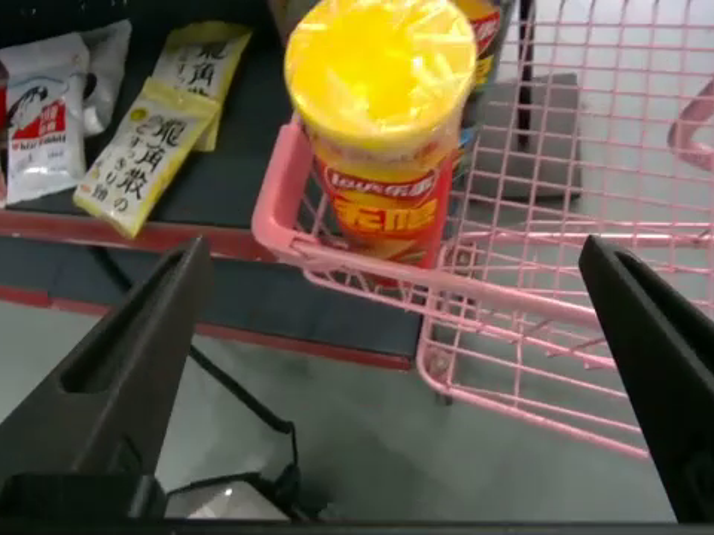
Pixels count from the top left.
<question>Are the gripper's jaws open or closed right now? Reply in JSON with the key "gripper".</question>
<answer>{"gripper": "open"}</answer>
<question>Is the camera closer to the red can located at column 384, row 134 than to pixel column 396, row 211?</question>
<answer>Yep.</answer>
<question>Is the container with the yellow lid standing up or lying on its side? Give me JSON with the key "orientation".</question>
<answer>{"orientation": "upright"}</answer>
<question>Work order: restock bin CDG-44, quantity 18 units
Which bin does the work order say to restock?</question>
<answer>Bin CDG-44</answer>
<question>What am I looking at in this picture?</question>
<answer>A gripper's two dark fingers reach toward a pink wire rack holding a red and yellow Lay's can, with small yellow and white packets on a dark shelf to the left.</answer>
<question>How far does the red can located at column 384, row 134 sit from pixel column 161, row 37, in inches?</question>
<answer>26.3</answer>
